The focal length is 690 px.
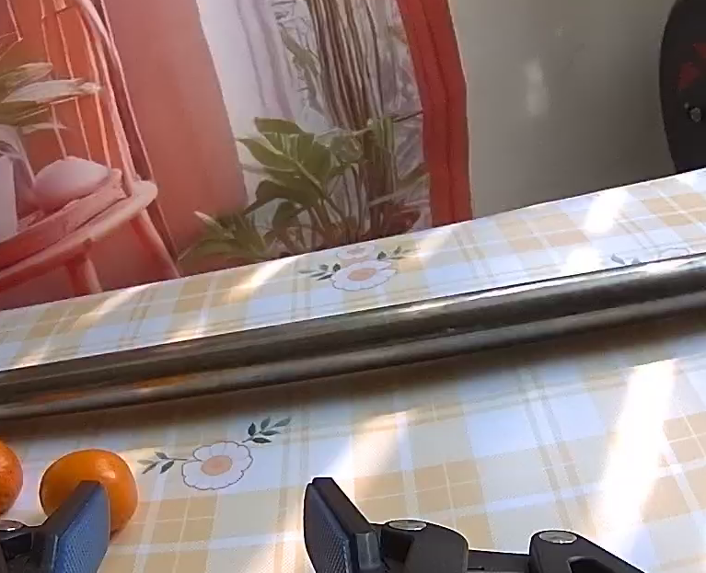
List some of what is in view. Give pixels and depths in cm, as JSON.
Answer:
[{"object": "counter", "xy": [558, 481], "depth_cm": 24.6}, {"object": "long metal pole", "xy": [237, 360], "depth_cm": 31.3}]

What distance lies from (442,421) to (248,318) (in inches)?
5.77

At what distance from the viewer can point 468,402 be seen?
0.293 meters

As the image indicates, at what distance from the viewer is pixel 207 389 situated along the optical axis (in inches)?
12.39

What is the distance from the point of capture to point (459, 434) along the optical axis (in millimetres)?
278

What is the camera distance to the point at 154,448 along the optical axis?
29.9 centimetres

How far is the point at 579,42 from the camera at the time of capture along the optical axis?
130.1 centimetres

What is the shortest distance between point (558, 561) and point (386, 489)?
17.9 cm

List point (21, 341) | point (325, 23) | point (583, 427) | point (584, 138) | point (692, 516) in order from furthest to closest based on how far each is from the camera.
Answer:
point (584, 138) → point (325, 23) → point (21, 341) → point (583, 427) → point (692, 516)

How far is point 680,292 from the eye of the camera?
1.004 ft

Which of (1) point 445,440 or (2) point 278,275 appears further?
(2) point 278,275

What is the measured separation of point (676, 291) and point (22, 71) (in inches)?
24.19

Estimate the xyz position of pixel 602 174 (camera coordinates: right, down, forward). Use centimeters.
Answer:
(55.4, -24.6, 142.8)

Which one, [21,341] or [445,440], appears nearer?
[445,440]

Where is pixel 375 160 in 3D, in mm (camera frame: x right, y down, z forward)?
(33, -170, 924)

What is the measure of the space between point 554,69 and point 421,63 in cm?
53.8

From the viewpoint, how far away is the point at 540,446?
0.264 metres

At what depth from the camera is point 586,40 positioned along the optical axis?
1.298 meters
